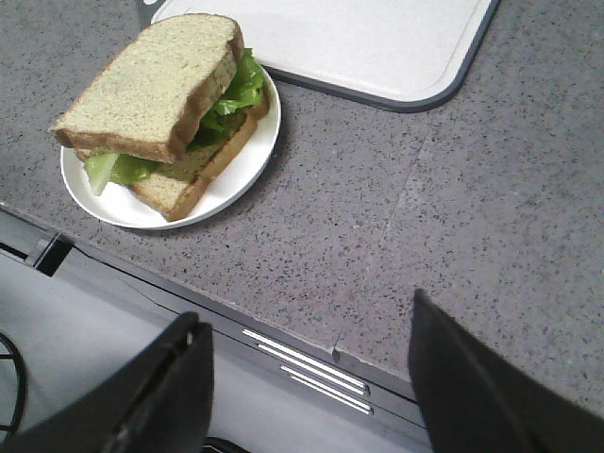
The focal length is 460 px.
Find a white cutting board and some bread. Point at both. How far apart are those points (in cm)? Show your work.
White cutting board: at (393, 54), depth ≈ 39.8 cm
Bread: at (154, 126), depth ≈ 31.0 cm
Offset across the image ≈ 19.3 cm
Depth offset = 39.8 - 31.0 = 8.8 cm
Distance = sqrt(offset across the image^2 + depth offset^2) = sqrt(19.3^2 + 8.8^2) = 21.2 cm
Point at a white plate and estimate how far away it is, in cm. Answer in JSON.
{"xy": [118, 208], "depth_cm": 36.8}
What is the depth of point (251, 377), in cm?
111.5
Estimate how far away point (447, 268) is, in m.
0.310
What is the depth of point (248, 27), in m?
0.444
